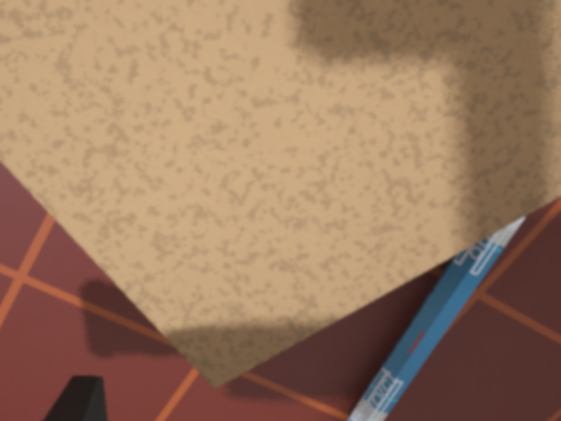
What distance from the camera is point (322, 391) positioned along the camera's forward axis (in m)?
0.176

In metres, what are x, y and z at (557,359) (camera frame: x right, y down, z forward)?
(0.088, 0.048, 0.182)

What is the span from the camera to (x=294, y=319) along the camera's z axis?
104 mm

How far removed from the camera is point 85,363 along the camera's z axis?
0.159 metres

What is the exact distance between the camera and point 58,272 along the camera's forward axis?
0.475 ft

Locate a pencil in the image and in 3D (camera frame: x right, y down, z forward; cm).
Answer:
(423, 335), at (4.0, 3.6, 15.9)

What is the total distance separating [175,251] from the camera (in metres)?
0.094

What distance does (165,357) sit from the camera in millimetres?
162

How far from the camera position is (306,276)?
0.328 feet

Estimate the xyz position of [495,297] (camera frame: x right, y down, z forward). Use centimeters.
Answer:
(6.3, 2.6, 16.8)

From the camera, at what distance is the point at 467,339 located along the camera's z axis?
0.174 metres
